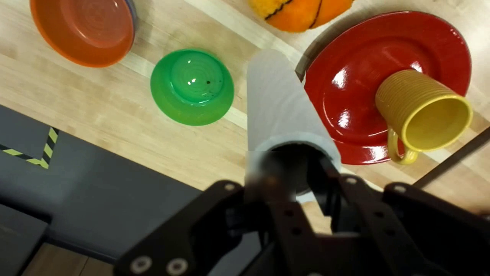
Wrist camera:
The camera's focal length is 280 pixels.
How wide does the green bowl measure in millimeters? 118
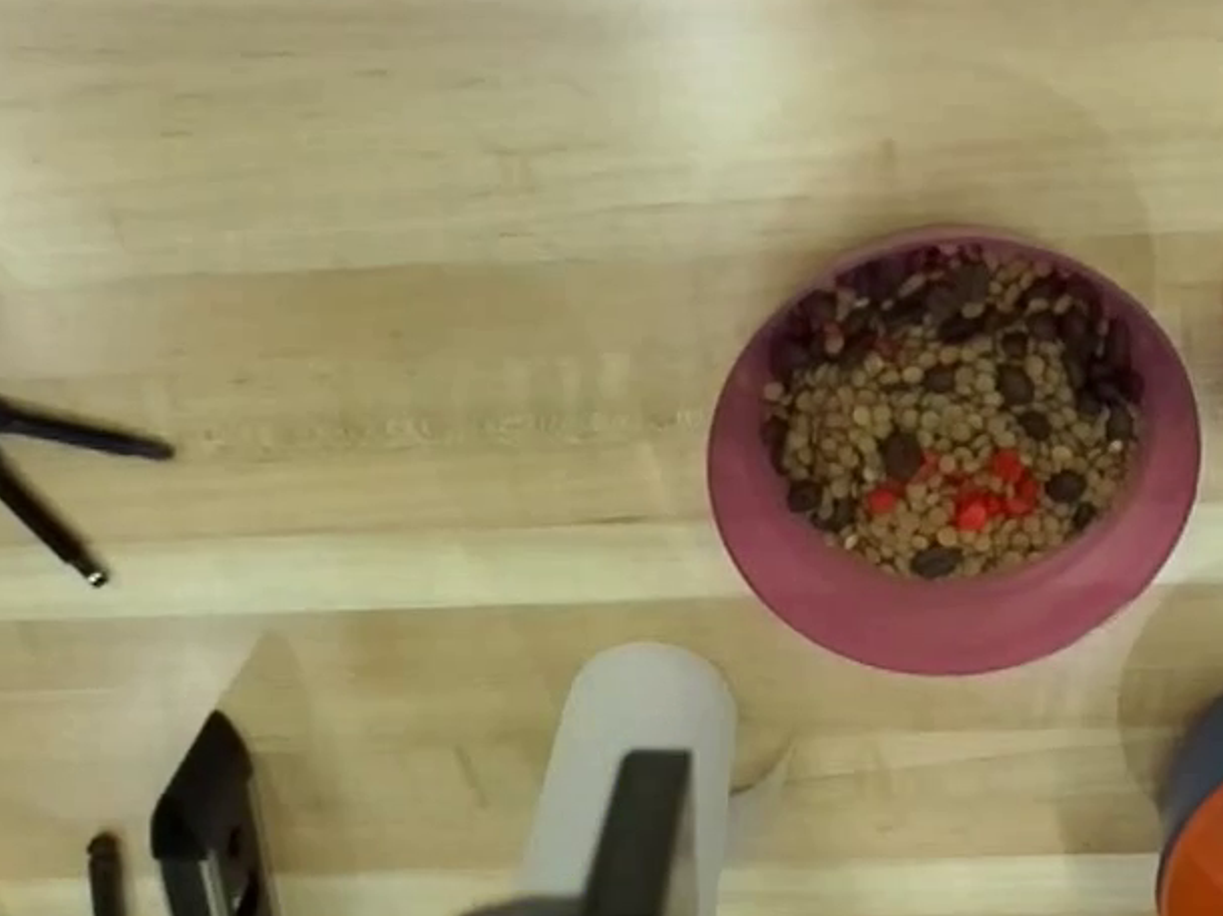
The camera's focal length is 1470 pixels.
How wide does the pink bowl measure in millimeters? 119
